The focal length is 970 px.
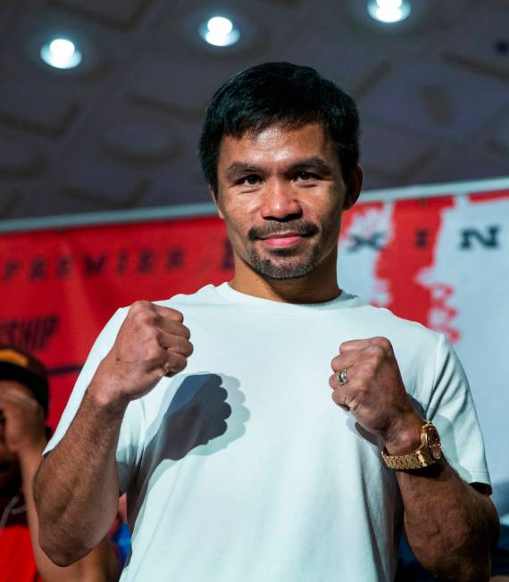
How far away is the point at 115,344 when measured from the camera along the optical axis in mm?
1414

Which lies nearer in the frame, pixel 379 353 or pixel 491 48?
pixel 379 353

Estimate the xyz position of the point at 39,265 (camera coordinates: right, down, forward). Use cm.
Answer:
(-75, -9, 338)

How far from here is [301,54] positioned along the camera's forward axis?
293 cm

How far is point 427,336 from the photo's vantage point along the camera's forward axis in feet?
5.45

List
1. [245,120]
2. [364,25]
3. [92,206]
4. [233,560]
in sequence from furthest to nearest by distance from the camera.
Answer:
[92,206] → [364,25] → [245,120] → [233,560]

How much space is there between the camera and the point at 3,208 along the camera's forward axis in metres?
3.60

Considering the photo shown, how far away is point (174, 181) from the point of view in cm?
344

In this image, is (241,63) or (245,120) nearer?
(245,120)

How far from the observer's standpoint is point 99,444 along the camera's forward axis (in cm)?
139

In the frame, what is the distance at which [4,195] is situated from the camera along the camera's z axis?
3.54 m

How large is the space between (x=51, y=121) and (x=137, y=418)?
6.22 ft

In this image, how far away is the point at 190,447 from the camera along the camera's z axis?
4.88 ft

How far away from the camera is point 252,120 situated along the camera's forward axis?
5.54 feet

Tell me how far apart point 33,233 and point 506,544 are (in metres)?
1.99

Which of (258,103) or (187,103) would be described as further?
(187,103)

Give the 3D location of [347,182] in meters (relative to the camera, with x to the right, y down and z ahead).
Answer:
(0.18, -0.20, 1.82)

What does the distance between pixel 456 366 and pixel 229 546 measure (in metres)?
0.52

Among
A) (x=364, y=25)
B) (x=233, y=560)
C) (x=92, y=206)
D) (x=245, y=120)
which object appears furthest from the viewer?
(x=92, y=206)

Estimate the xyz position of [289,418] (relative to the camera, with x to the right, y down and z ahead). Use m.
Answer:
(0.05, 0.20, 1.50)

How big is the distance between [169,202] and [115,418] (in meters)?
2.23

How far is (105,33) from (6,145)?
65cm

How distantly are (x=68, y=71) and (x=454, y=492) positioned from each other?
80.4 inches
